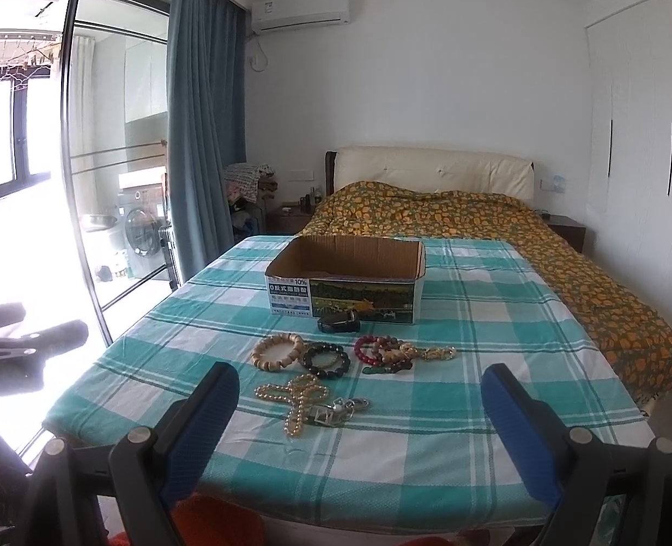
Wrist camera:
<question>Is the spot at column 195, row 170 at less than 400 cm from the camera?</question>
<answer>yes</answer>
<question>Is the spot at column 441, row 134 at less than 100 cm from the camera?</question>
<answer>no</answer>
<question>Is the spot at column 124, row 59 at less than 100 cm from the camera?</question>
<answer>no</answer>
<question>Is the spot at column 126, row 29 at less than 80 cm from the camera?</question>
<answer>no</answer>
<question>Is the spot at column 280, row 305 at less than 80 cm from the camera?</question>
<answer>yes</answer>
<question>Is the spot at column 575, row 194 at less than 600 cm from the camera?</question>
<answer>yes</answer>
